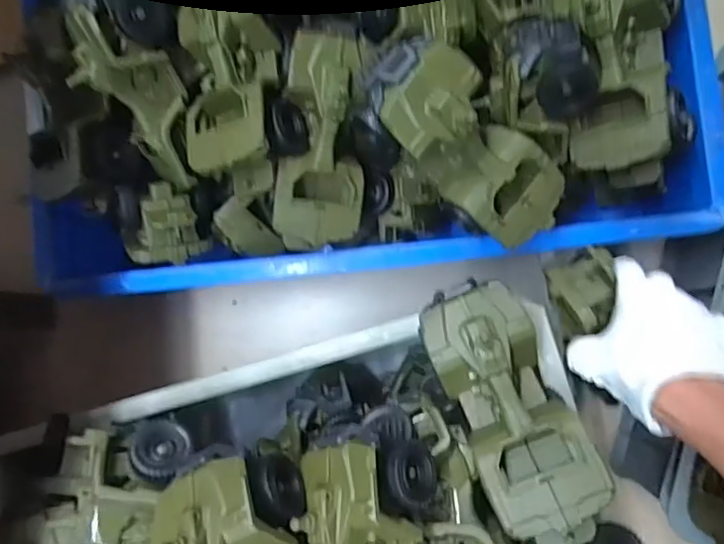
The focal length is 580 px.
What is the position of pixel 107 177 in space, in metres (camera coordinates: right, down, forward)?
(-0.237, -0.088, 0.536)

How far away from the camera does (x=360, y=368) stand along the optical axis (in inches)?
25.53

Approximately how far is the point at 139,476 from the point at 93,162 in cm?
28.7

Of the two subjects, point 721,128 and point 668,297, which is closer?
point 668,297

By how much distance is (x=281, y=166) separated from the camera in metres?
0.489

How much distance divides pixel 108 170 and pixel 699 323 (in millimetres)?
518

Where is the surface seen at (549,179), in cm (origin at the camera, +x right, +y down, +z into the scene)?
(15.3, -7.6, 47.0)

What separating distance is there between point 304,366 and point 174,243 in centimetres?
17.3

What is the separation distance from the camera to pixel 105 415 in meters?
0.509

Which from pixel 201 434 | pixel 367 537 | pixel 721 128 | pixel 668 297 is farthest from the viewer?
pixel 201 434

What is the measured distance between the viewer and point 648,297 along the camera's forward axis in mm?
449

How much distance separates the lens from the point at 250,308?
0.687 m

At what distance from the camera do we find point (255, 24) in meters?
0.492

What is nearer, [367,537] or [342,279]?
[367,537]

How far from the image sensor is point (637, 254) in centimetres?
63.5

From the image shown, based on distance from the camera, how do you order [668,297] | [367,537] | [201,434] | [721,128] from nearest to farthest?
1. [367,537]
2. [668,297]
3. [721,128]
4. [201,434]

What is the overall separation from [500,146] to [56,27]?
400mm

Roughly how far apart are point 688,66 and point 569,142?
0.146 metres

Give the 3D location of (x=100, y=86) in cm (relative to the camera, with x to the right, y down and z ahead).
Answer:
(-22.5, -15.9, 49.7)

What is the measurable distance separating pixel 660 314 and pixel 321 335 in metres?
0.375

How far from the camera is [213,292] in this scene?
686 millimetres

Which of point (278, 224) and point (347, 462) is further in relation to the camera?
point (278, 224)

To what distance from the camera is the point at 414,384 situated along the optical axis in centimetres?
58.3
